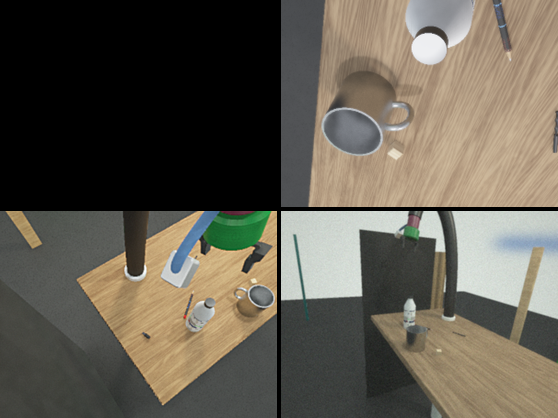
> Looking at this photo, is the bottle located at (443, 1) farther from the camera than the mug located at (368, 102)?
no
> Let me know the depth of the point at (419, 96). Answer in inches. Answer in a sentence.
The estimated depth of the point at (419, 96) from the camera is 24.3 inches.
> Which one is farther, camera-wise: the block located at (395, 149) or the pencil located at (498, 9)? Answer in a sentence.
Measured from the camera, the farther of the block located at (395, 149) and the pencil located at (498, 9) is the block.
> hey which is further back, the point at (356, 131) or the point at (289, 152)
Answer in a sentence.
Of the point at (356, 131) and the point at (289, 152), the more remote from the camera is the point at (289, 152).
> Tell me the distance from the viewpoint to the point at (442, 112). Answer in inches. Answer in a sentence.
The camera is separated from the point at (442, 112) by 24.8 inches.
